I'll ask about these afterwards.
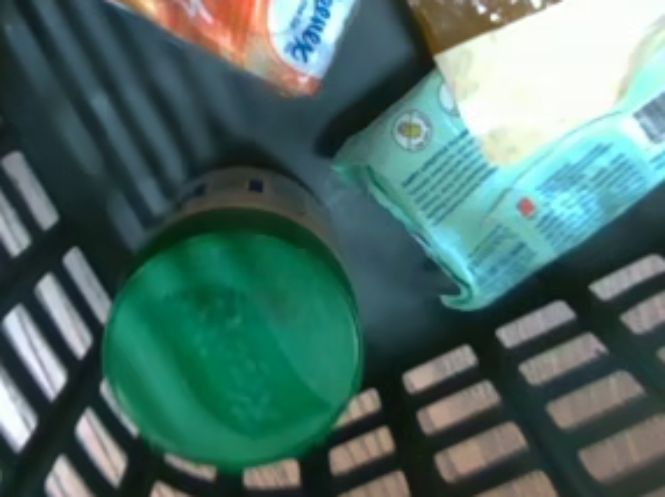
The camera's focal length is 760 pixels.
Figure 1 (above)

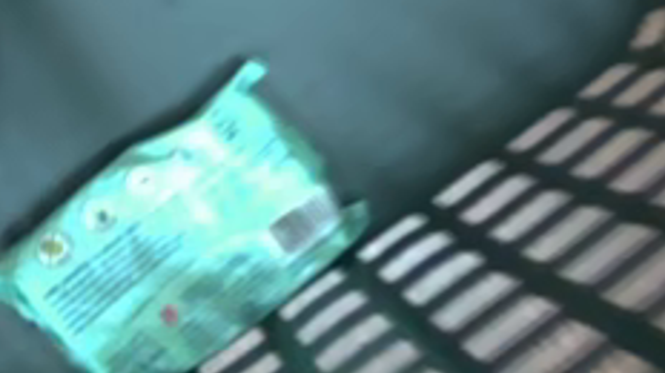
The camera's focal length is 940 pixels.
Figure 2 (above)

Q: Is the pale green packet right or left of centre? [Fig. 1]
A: right
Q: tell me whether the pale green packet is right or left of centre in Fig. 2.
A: left
